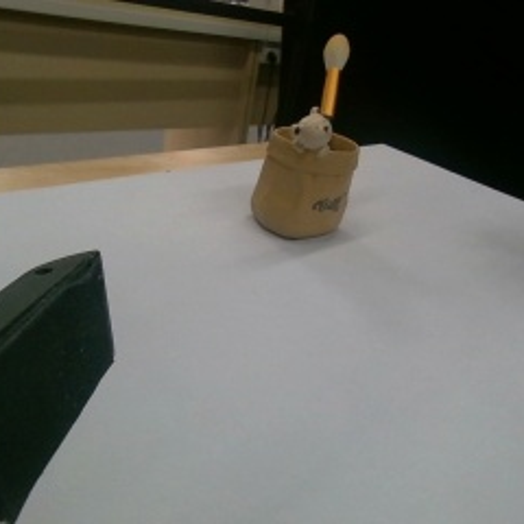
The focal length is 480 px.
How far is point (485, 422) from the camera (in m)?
0.26
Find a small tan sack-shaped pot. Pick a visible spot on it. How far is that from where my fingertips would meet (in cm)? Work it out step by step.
Where the fingertips would meet: at (337, 270), depth ~ 11.2 cm
Small tan sack-shaped pot: at (302, 186), depth ~ 37.9 cm
Forward = object depth - fingertip depth = 37.9 - 11.2 = 26.7 cm
Right of the fingertips ~ -0.4 cm
Down from the fingertips ~ -6.2 cm
Straight-line distance = sqrt(forward**2 + right**2 + down**2) = sqrt(26.7**2 + (-0.4)**2 + (-6.2)**2) = 27.4 cm
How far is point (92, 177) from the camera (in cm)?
46.7
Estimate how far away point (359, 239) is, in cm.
42.7
